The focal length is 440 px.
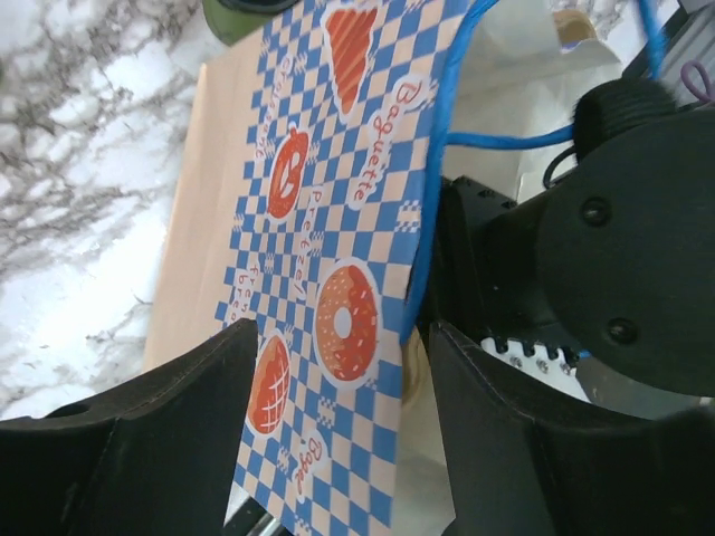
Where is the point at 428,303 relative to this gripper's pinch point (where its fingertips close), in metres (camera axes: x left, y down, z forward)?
(-0.038, -0.005, 0.052)

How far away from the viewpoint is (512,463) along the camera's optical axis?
70 mm

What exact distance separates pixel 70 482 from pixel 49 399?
1.335 feet

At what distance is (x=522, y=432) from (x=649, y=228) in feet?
0.174

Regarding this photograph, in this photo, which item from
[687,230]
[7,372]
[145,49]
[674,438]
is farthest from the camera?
[145,49]

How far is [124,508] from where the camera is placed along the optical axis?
0.068m

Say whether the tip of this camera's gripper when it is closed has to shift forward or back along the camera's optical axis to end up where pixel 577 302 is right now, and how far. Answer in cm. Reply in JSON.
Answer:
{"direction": "back", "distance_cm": 4.6}

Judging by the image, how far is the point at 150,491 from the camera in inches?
2.94

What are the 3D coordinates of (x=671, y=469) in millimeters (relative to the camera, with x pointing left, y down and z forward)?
(-28, 18, 39)

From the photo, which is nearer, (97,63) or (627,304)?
(627,304)

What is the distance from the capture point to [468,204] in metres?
0.200

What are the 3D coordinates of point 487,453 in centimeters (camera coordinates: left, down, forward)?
(-2.4, 3.5, 8.3)

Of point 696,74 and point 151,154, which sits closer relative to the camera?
point 151,154

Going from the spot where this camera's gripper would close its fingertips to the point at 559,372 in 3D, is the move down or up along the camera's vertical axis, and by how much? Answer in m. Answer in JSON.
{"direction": "down", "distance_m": 0.026}

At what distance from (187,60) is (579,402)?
1.467 ft

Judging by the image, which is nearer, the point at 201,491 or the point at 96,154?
the point at 201,491

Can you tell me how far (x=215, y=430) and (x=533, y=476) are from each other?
76mm

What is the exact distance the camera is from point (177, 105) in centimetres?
40.7

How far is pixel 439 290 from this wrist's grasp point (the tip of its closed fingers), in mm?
65

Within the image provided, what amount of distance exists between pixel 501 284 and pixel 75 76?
1.322 feet

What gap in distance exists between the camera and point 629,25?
0.607m

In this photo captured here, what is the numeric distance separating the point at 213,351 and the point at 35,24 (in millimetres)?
417

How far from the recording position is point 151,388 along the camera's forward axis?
0.087 m

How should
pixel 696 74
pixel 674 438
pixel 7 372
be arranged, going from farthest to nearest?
pixel 696 74, pixel 7 372, pixel 674 438

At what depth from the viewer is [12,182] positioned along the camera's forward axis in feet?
1.194

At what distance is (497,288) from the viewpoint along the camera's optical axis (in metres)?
0.190

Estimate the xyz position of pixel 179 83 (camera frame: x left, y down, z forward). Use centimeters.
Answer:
(17.0, -17.8, 40.7)
